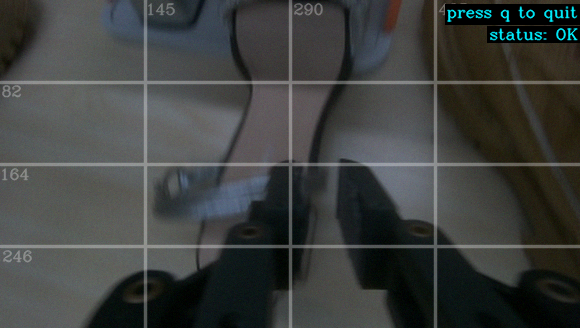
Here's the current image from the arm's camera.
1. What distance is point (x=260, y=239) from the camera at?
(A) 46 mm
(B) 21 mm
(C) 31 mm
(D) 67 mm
D
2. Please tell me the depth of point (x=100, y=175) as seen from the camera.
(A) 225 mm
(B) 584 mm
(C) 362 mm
A
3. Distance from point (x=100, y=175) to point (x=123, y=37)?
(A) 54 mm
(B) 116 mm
B
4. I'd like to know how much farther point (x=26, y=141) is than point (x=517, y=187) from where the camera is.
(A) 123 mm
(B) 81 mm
B
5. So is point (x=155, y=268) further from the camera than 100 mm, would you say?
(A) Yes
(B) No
A
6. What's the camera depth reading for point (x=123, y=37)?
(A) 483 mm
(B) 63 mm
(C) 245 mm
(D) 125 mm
C
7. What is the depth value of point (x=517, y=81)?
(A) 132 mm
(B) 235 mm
A
